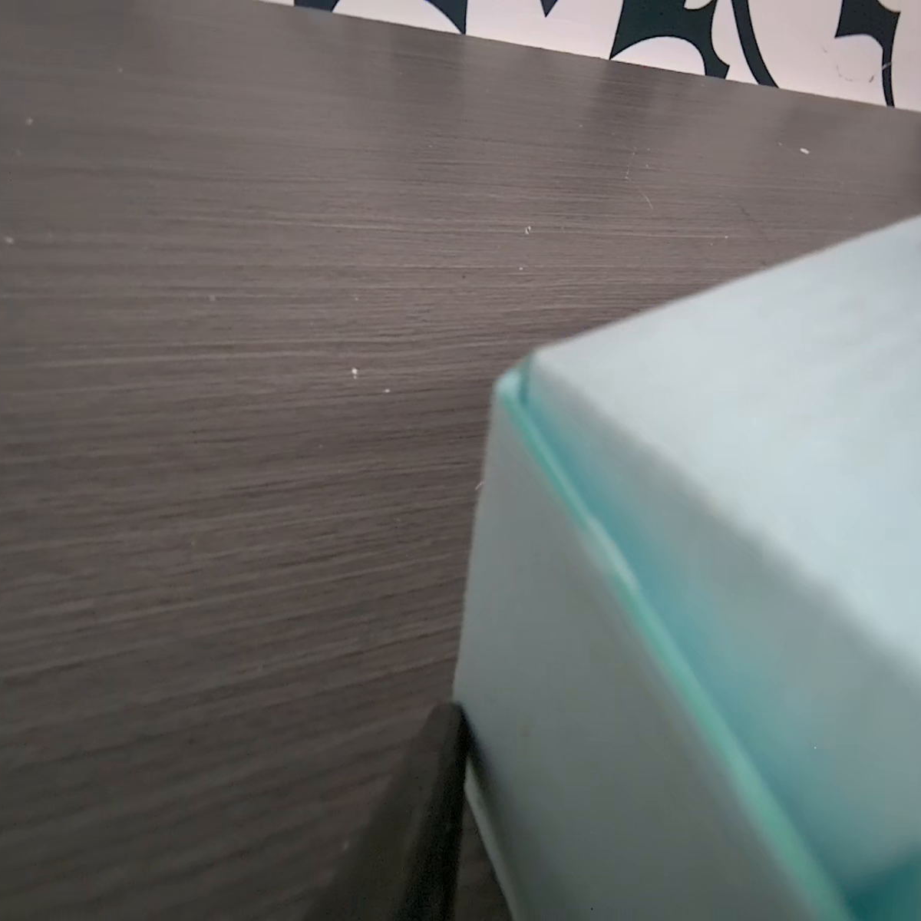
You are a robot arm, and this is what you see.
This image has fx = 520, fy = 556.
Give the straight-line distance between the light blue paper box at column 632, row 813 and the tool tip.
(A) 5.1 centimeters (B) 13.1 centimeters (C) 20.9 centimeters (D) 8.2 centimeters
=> (A)
